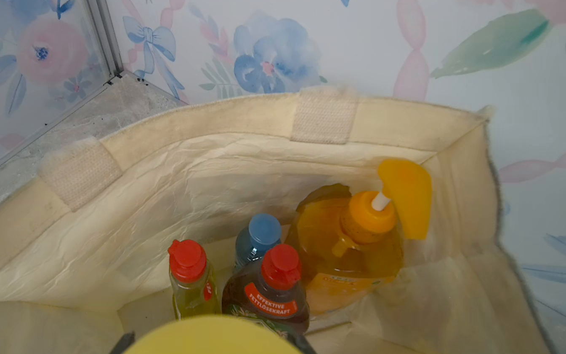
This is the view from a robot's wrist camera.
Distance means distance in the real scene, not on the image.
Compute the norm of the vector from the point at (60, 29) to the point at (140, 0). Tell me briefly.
Best guess: 18 centimeters.
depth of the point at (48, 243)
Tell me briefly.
The camera is 16 centimeters from the point at (48, 243).
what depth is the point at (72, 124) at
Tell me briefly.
Somewhere near 49 centimeters.
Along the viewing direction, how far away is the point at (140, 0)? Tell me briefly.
The point at (140, 0) sits about 49 centimeters away.
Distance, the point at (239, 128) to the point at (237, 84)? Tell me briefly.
Around 34 centimeters, point to point.
